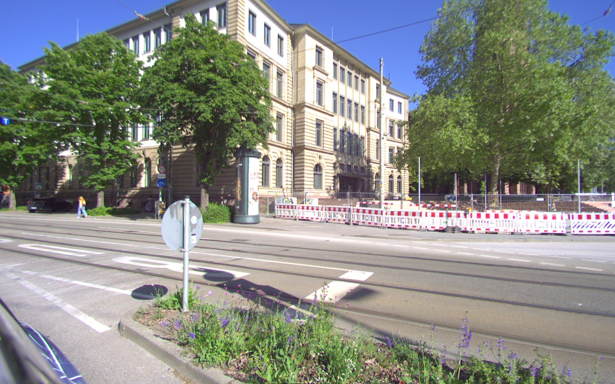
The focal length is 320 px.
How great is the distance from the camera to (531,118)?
77.4ft

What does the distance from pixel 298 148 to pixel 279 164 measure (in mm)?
2629

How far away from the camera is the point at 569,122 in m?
23.8

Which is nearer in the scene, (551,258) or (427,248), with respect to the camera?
(551,258)

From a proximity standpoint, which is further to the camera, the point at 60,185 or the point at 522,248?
the point at 60,185

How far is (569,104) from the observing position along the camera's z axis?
2435 centimetres

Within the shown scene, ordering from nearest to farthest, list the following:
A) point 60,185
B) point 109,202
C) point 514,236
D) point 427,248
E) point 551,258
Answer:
1. point 551,258
2. point 427,248
3. point 514,236
4. point 109,202
5. point 60,185

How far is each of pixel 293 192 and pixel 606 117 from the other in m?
27.9

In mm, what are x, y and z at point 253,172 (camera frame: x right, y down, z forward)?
(-3015, -1114, 19496)

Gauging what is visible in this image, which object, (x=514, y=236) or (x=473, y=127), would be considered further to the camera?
(x=473, y=127)

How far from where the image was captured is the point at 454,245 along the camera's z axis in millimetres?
11559

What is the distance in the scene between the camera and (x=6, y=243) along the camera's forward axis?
35.0ft

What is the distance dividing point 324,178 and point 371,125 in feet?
45.8

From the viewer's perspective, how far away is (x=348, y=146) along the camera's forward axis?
42.9 meters

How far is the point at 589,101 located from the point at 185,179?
3261 cm

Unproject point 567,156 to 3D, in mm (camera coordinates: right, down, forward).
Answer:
(20230, -2609, 24464)

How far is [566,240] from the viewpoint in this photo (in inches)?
511

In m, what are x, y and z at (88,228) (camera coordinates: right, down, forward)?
(-11.09, 1.90, 16.52)

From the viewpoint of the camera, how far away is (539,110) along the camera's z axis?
75.4ft

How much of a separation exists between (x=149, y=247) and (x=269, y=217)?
47.9 ft

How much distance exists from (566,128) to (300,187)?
74.5 ft

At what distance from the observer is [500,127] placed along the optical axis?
26.3 meters

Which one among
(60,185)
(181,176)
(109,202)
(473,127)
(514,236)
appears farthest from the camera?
(60,185)
